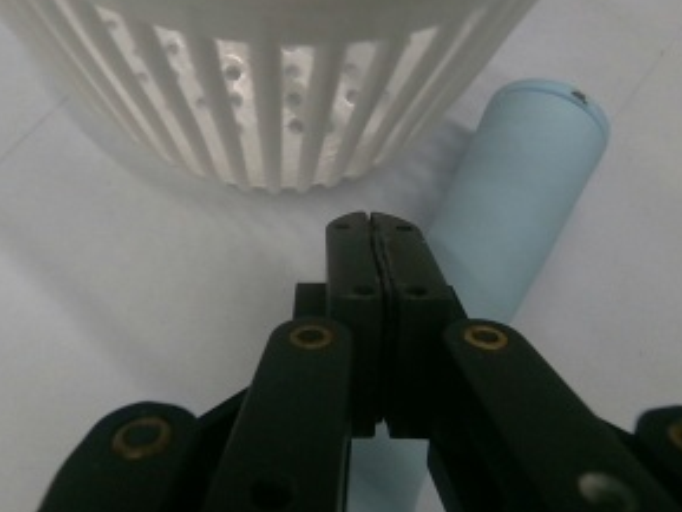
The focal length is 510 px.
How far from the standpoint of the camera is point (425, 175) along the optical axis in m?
0.142

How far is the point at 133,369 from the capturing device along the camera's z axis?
12.5cm

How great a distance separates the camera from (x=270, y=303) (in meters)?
0.132

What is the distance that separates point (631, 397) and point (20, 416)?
154mm

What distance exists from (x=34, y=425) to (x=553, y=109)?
0.143 metres

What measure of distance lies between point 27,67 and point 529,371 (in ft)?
0.476

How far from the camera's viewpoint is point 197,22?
0.178 ft

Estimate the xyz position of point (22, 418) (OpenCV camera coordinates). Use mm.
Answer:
(-76, 39, 121)

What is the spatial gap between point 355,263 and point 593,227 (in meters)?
0.089

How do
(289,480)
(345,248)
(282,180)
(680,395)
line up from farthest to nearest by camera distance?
(680,395) → (282,180) → (345,248) → (289,480)

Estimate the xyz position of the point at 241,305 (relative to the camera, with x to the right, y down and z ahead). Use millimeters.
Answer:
(-25, 13, 131)

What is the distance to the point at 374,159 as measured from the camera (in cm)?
11.7

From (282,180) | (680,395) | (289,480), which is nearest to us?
(289,480)

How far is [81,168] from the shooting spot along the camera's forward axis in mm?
132

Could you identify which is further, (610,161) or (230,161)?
(610,161)

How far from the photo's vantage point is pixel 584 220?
0.476 ft

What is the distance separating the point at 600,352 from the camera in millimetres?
139

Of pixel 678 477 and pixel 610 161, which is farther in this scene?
pixel 610 161

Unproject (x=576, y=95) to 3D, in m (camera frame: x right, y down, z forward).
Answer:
(0.055, -0.037, 0.120)

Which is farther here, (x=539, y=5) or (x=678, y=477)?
(x=539, y=5)

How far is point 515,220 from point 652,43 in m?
0.090

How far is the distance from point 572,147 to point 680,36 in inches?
3.09

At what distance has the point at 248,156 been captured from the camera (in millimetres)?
105
